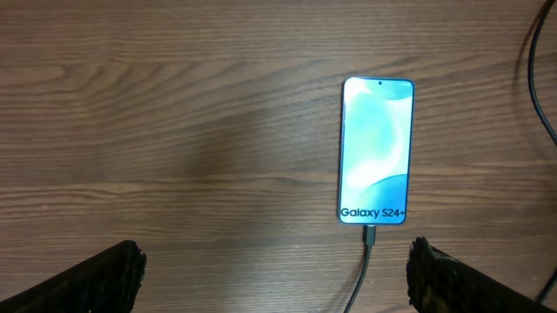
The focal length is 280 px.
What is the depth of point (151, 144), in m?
0.30
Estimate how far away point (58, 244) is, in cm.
30.3
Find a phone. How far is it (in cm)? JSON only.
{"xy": [378, 98], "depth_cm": 29.7}
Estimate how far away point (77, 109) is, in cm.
29.1
